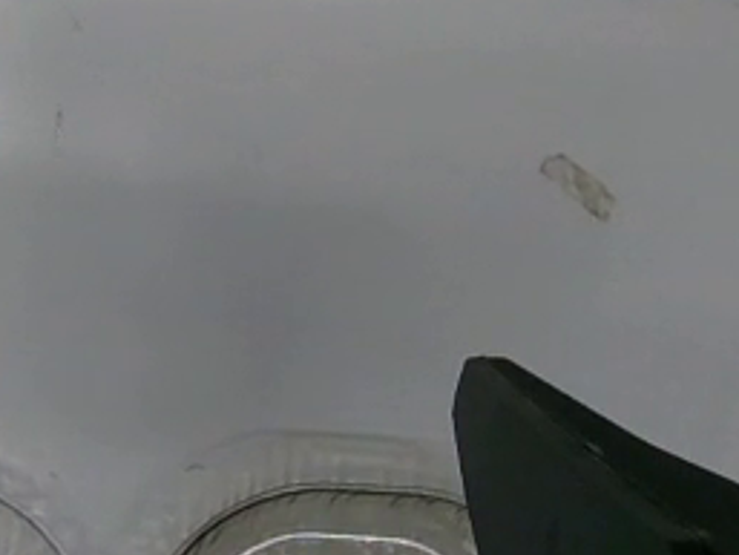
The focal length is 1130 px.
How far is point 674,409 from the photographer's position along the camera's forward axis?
1.364ft

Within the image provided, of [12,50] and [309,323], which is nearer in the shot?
[12,50]

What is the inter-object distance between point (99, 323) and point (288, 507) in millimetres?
88

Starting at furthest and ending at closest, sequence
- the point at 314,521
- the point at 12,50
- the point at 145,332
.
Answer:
the point at 314,521, the point at 145,332, the point at 12,50

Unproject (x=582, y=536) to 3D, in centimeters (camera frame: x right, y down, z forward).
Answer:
(1.9, 2.4, 10.8)

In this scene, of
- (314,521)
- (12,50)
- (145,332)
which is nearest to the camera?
(12,50)

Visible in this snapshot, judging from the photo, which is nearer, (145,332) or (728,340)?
(145,332)

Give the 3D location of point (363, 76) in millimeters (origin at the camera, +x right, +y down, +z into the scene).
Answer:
(-3, -65, 366)

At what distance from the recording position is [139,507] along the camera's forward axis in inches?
14.22

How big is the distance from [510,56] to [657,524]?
11.93 inches

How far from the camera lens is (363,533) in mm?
385

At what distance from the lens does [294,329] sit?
0.37 m

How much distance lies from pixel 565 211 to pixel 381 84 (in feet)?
0.25

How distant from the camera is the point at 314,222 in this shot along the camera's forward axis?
0.37 metres

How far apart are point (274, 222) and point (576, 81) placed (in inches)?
4.42

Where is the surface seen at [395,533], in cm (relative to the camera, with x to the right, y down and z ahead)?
(0.8, 8.6, 38.8)

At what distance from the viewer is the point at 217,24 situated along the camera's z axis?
1.146 ft

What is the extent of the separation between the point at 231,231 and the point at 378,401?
76mm

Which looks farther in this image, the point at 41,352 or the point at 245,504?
the point at 245,504

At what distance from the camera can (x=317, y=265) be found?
36.9cm

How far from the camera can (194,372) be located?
1.185ft

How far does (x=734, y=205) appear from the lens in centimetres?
41.2

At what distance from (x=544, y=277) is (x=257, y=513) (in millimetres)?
125
